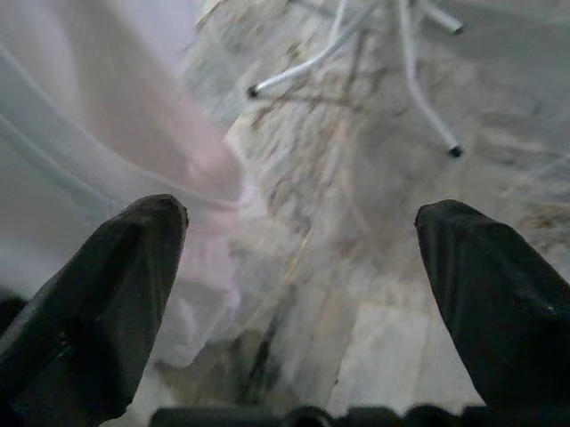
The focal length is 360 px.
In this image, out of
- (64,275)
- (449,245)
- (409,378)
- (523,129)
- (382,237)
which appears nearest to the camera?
(64,275)

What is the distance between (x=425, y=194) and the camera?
88.9 cm

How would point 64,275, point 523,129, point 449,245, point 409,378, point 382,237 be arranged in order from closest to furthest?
point 64,275
point 449,245
point 409,378
point 382,237
point 523,129

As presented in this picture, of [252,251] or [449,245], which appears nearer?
[449,245]

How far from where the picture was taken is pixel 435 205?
10.1cm

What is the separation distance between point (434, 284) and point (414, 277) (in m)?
0.76

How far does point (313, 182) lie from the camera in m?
0.89

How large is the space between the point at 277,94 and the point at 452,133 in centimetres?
49.2

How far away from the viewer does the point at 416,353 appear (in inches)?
28.68

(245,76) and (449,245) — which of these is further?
(245,76)

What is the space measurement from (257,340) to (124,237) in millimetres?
710

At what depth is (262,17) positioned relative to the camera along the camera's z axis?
3.751ft

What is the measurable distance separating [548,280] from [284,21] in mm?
1241

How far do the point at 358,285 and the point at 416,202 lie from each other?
0.26 metres

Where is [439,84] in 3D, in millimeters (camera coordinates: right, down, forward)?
(458, -372, 1066)

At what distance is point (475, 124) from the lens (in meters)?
1.00

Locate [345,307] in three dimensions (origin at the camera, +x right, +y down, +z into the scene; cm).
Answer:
(12.6, 20.8, 76.3)

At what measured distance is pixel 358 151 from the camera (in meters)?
0.94

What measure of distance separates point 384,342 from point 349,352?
76mm

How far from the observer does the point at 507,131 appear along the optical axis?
1.00 metres

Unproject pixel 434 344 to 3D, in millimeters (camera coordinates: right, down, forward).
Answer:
(306, 279, 738)

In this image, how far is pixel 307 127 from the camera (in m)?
0.96

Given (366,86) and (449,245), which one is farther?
(366,86)
